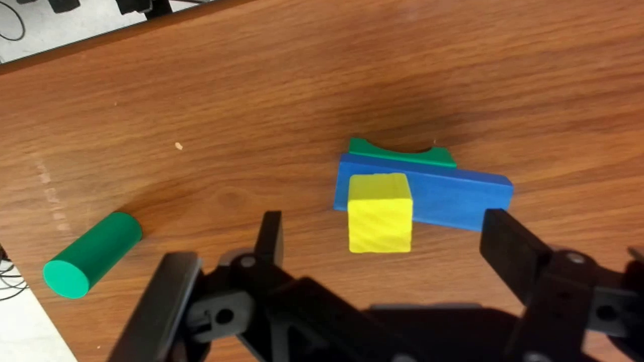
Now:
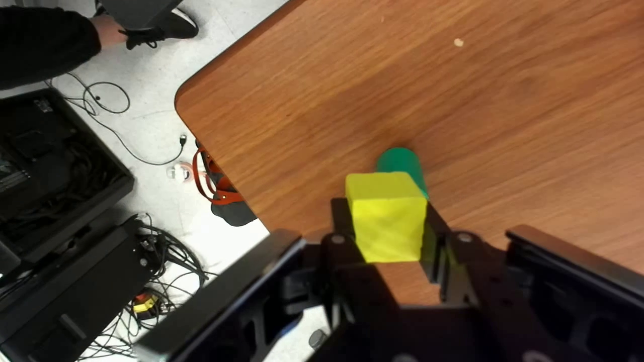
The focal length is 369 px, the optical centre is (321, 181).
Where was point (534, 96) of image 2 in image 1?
[237, 209]
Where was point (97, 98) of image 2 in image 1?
out of view
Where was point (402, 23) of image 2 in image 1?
[132, 113]
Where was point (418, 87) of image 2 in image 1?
[144, 169]
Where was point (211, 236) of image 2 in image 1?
hidden
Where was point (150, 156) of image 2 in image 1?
hidden
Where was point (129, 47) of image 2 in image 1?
out of view
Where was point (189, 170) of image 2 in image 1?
hidden
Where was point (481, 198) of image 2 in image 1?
hidden
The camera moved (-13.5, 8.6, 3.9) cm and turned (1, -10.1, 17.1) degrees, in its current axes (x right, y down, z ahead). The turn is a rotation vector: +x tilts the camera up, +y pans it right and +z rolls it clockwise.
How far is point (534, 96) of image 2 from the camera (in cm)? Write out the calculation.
In image 1: (237, 209)
Lens distortion: small
Corrected for the turn = (237, 209) rotated by (-1, 10.1, -17.1) degrees = (315, 228)
Disparity in x = 315 - 534 = -219 px
Pixels from centre = 315 - 321 = -6 px
Depth = (focal length * move right - pixels from centre * move ahead) / disparity = (369 * (-13.5) - (-6) * 3.9) / (-219) = (-4981.5 - (-23.4)) / (-219) = -4958.1 / (-219) = 22.6 cm
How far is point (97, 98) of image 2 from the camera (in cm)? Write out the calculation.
In image 1: out of view, so can't triangulate
Estimated depth ≈ 111.6 cm
